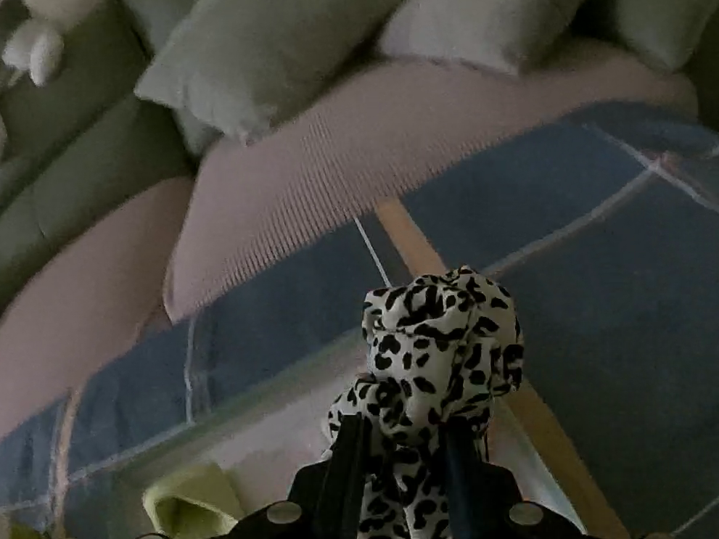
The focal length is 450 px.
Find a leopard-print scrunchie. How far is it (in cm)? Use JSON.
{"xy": [434, 366], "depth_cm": 11.5}
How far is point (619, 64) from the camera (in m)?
0.476
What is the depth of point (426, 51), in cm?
58.4
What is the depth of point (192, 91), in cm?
67.7
